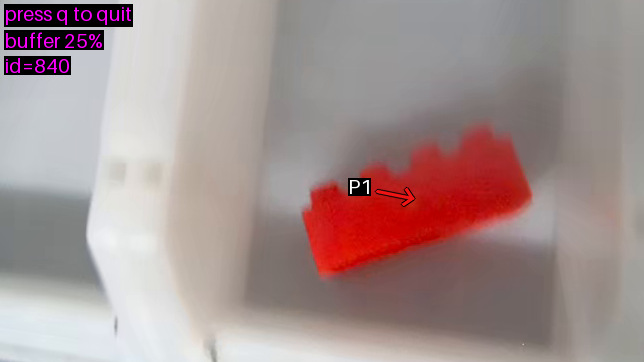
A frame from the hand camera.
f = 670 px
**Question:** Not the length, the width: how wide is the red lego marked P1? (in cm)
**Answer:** 2.4 cm

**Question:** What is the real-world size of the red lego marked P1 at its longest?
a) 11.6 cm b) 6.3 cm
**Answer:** b

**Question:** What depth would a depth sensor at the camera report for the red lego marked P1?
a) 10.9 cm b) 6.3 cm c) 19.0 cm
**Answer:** c

